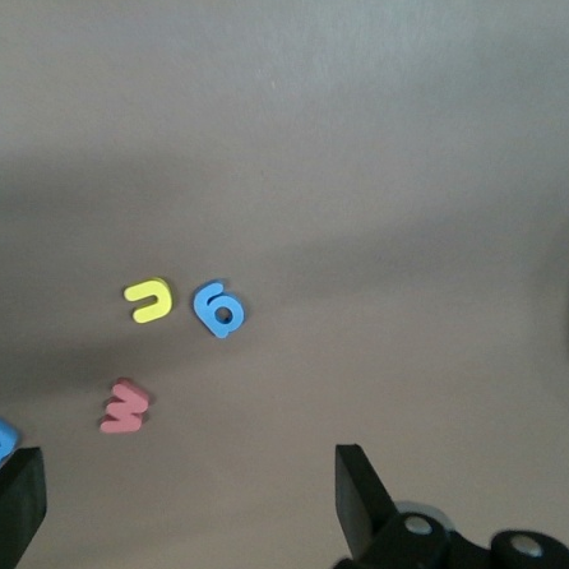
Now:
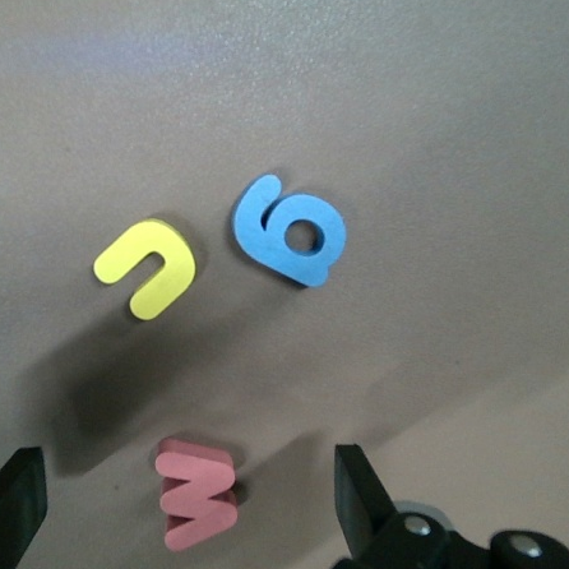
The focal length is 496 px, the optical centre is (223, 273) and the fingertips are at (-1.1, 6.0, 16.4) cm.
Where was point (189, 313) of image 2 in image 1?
[159, 326]
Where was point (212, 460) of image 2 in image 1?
[139, 396]
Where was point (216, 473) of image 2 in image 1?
[139, 403]
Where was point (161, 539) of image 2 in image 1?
[99, 425]
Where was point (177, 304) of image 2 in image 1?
[155, 321]
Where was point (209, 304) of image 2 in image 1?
[170, 325]
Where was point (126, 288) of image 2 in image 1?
[135, 305]
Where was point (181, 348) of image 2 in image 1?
[148, 341]
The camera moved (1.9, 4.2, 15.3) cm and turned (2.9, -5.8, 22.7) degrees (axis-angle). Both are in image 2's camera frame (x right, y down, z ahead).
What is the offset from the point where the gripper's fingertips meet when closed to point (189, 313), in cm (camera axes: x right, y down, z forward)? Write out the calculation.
Match in image 1: (159, 326)
Lens distortion: small
With the camera's turn undone = (159, 326) rotated by (-2.9, 5.8, -22.7) degrees = (238, 361)
Disparity in x = 238 - 189 = 49 px
Pixels from centre = 238 - 223 = 15 px
Depth = (focal length * move right - pixels from centre * move ahead) / disparity = (496 * 1.9 - 15 * 15.3) / 49 = (942.4 - 229.5) / 49 = 712.9 / 49 = 14.5 cm
Right of the camera = (x - centre x) * depth / focal length = (189 - 223) * 14.5 / 496 = -1.0 cm
Down from the camera = (y - centre y) * depth / focal length = (313 - 273) * 14.5 / 496 = 1.2 cm
From the fingertips = (right, down, depth) - fingertips = (-1.0, 1.2, 14.5) - (-1.1, 6.0, 16.4) = (0.1, -4.8, -1.9) cm
If I closed now, would that point be between the fingertips? no
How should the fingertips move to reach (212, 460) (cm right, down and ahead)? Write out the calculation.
Match in image 1: (139, 396)
Lens distortion: small
With the camera's turn undone = (139, 396) rotated by (-2.9, 5.8, -22.7) degrees = (247, 435)
Disparity in x = 247 - 212 = 35 px
Pixels from centre = 247 - 223 = 24 px
Depth = (focal length * move right - pixels from centre * move ahead) / disparity = (496 * 1.9 - 24 * 15.3) / 35 = (942.4 - 367.2) / 35 = 575.2 / 35 = 16.4 cm
Right of the camera = (x - centre x) * depth / focal length = (212 - 223) * 16.4 / 496 = -0.4 cm
Down from the camera = (y - centre y) * depth / focal length = (460 - 273) * 16.4 / 496 = 6.2 cm
From the fingertips = (right, down, depth) - fingertips = (-0.4, 6.2, 16.4) - (-1.1, 6.0, 16.4) = (0.7, 0.2, 0.0) cm
If I closed now, would that point be between the fingertips? yes
